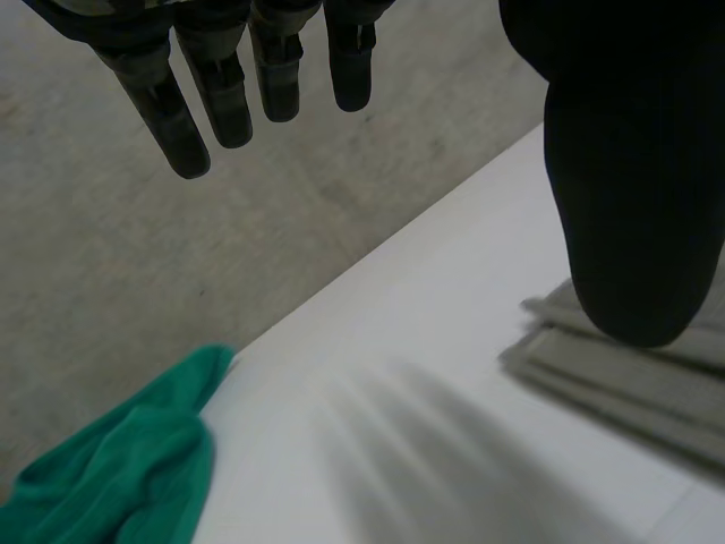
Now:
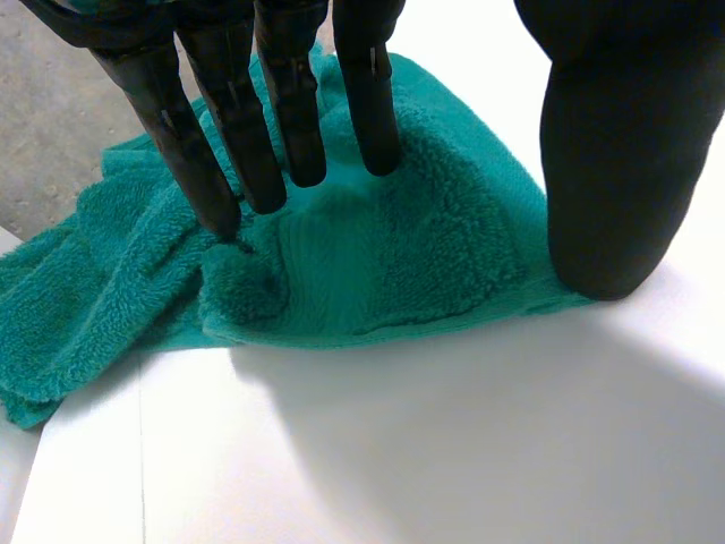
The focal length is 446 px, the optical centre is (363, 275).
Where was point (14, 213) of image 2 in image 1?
out of view
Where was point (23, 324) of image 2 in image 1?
out of view
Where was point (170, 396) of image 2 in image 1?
out of view
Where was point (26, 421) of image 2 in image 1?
out of view
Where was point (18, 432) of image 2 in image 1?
out of view
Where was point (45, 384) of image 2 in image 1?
out of view
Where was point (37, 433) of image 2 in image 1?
out of view
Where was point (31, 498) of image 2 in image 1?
out of view
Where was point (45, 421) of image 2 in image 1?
out of view
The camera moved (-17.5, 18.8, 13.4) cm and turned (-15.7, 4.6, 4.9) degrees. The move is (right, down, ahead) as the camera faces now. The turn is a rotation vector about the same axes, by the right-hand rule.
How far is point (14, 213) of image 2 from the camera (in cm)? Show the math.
In image 1: out of view, so can't triangulate
Depth ~ 43.0 cm
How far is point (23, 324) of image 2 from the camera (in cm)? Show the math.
In image 1: out of view, so can't triangulate
Depth ~ 23.0 cm
